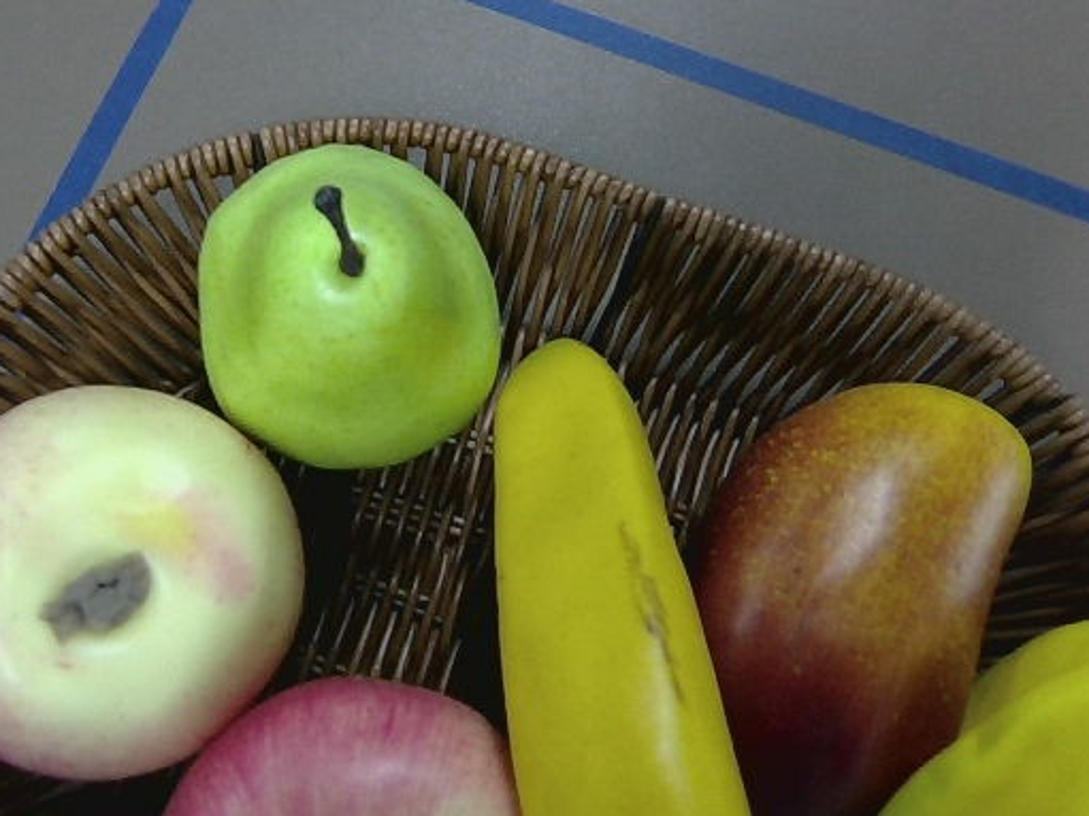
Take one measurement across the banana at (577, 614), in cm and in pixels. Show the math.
True span: about 3.7 cm
Opposite edges: (499, 635), (689, 586)
Apparent span = sqrt((689 - 499)^2 + (635 - 586)^2) = 196 px
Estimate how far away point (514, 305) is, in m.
0.265
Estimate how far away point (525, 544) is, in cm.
18.9
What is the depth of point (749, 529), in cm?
20.4
